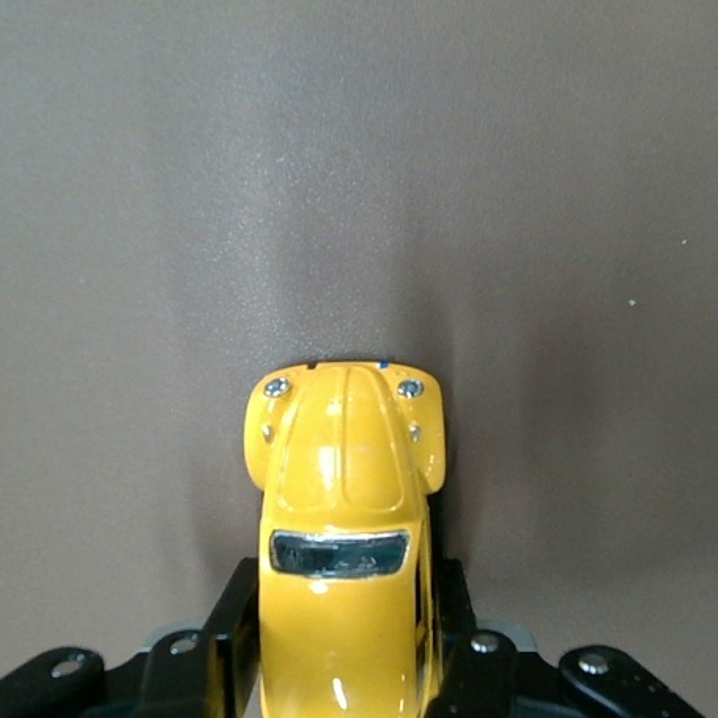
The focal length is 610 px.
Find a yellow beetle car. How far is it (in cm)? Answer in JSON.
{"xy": [345, 436], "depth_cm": 13.1}
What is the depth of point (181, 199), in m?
0.153
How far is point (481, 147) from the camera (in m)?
0.147
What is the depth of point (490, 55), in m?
0.145
